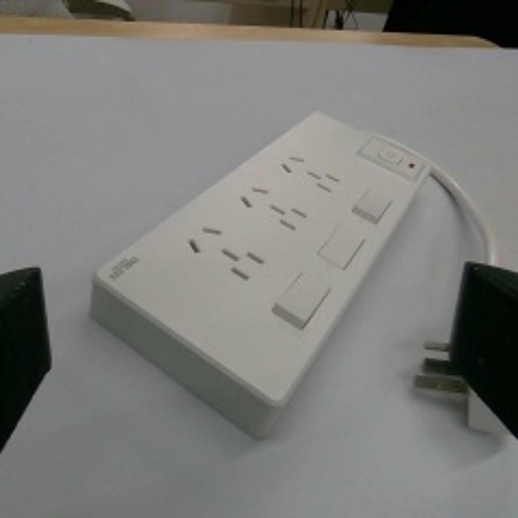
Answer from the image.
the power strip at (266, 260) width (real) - 8.5cm.
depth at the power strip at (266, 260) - 20.4cm.
